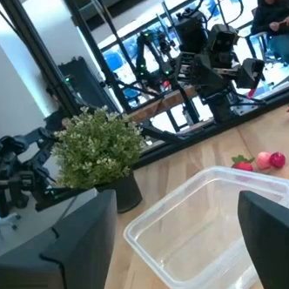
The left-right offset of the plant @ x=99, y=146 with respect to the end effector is 11.5 centimetres to the left.
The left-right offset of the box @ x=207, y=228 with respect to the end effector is 6.0 centimetres to the right.
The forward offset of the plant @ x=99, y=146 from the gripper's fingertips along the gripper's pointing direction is 38.0 centimetres.
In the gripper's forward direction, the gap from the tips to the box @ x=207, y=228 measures 25.0 centimetres.
